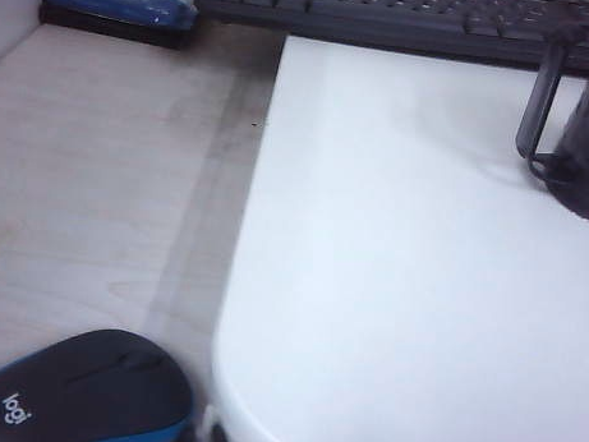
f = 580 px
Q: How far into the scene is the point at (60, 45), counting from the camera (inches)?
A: 18.9 in
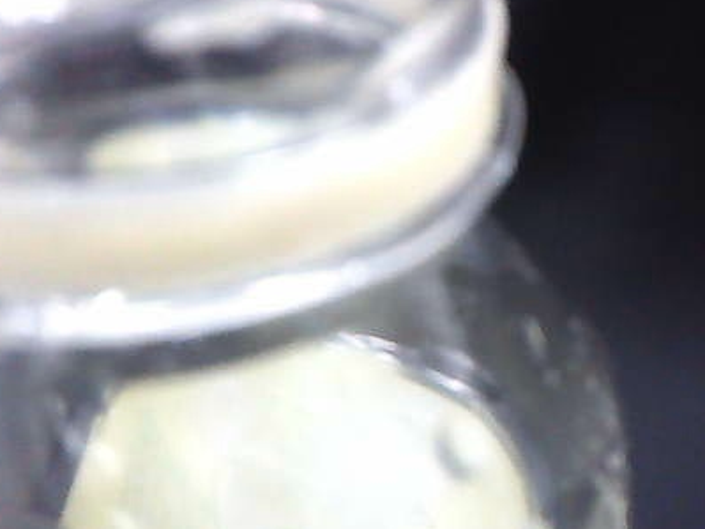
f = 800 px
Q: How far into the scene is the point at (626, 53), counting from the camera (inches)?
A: 5.5 in
